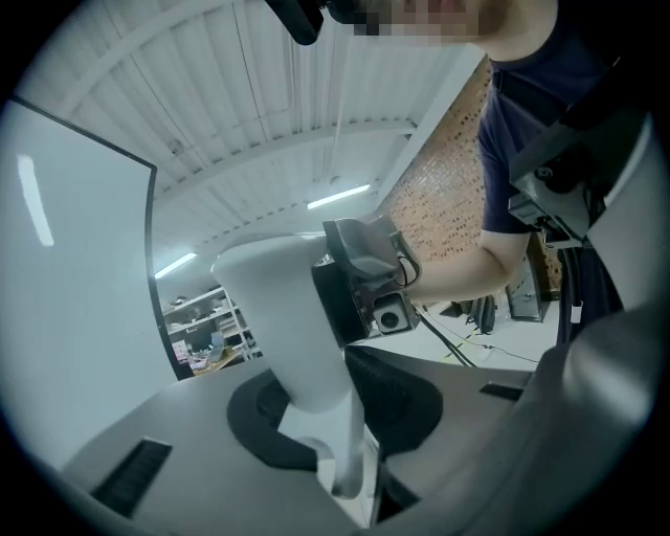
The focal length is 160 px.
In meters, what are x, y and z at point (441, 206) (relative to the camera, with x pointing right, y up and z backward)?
(1.708, 0.860, -2.058)

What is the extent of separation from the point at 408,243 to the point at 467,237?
1.405 meters

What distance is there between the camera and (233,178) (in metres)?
1.775

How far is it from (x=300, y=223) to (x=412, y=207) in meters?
2.346

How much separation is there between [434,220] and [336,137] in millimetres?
1963

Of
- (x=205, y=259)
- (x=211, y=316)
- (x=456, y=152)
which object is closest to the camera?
(x=456, y=152)

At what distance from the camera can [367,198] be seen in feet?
12.225

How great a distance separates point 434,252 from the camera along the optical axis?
2552 millimetres

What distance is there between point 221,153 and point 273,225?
6.217 feet

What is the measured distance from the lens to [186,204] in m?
1.702

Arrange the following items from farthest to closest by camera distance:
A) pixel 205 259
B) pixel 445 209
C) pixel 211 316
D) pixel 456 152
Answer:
pixel 205 259, pixel 211 316, pixel 445 209, pixel 456 152

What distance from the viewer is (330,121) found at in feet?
5.067

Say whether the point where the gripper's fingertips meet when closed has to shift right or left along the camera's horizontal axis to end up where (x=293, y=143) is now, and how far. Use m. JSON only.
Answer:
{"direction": "left", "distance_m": 0.418}

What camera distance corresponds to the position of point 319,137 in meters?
1.569

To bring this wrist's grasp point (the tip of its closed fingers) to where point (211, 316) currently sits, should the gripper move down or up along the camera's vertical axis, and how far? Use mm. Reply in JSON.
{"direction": "down", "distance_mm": 952}

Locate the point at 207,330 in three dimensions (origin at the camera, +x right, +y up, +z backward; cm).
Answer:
(-212.7, -118.2, -223.1)

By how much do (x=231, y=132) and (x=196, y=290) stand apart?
3.784 metres

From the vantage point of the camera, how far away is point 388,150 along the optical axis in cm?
239.3

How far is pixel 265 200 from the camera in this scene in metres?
2.553

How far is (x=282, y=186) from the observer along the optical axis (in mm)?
2408

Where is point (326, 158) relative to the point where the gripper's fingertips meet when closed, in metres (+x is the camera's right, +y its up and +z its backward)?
(-0.064, 1.645, -2.048)

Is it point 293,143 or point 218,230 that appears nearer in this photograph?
point 293,143

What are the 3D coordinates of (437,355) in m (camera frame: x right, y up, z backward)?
(1.176, -1.020, -1.393)

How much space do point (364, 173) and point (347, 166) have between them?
1.873ft

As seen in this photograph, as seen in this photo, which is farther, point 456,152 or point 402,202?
point 402,202

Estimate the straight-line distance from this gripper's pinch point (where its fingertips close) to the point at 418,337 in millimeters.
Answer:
2430

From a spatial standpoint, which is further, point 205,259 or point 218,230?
point 205,259
